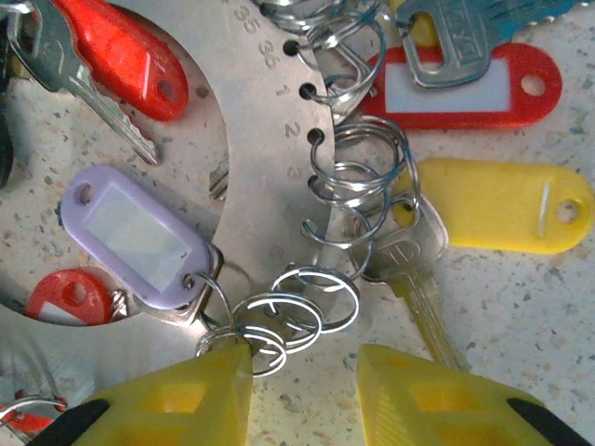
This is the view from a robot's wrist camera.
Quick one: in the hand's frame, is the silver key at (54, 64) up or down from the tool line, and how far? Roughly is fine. In the tool frame, the vertical correction needed to align with the silver key at (54, 64) is 7 centimeters up.
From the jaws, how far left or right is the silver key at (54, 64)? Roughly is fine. Seen from the wrist camera, the silver key at (54, 64) is offset from the fingertips by 7 centimeters to the left.
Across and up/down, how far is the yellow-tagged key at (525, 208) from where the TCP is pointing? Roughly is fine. The alignment correction needed for the yellow-tagged key at (525, 208) in the end effector's frame is 5 centimeters to the right and 4 centimeters up.
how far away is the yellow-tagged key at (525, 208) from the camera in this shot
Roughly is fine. From the lens, the yellow-tagged key at (525, 208) is about 9 centimeters away.
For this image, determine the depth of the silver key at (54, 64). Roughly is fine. The silver key at (54, 64) appears at a camera distance of 10 centimeters.
